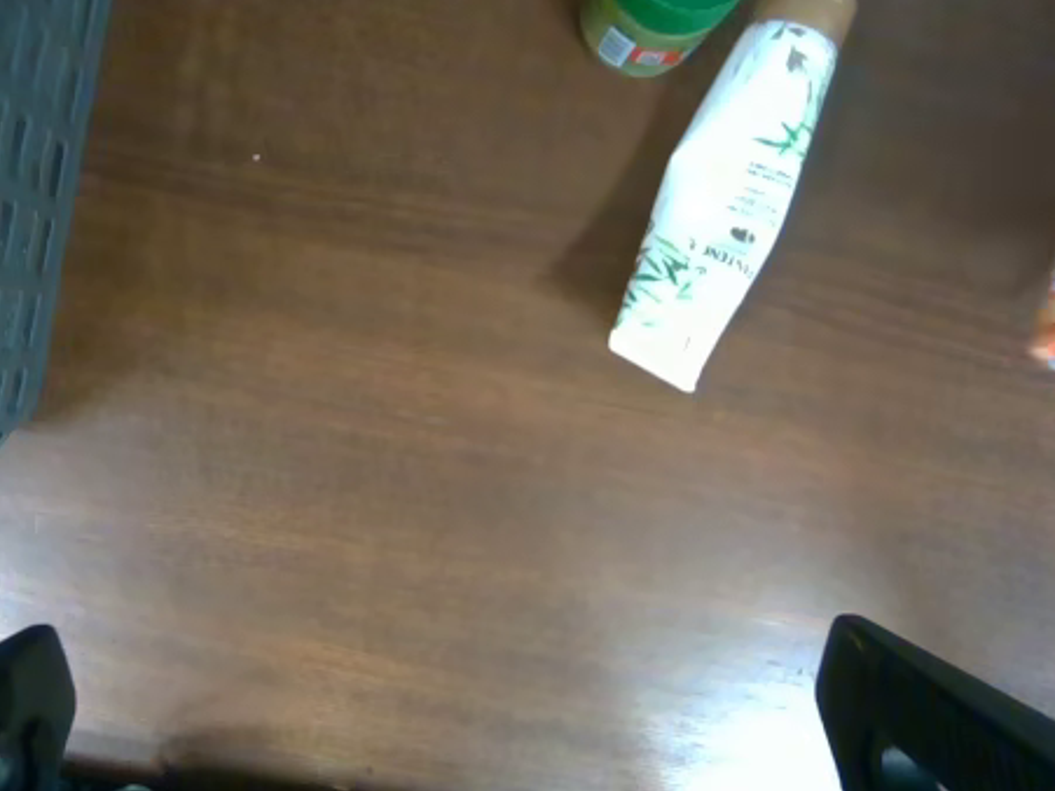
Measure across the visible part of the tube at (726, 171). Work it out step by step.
Real span ≈ 6.4 cm
Endpoints: (674, 152), (792, 196)
Span in the image = √((792 - 674)² + (196 - 152)²) = 126 px
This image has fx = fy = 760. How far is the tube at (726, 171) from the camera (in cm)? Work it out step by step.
Distance = focal length · real span / span in the image = 760 · 6.4 / 126 = 38.6 cm
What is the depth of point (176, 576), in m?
0.42
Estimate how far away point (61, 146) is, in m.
0.38
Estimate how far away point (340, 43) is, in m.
0.41
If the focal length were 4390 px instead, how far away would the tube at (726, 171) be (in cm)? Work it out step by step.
Distance = focal length · real span / span in the image = 4390 · 6.4 / 126 = 223.0 cm
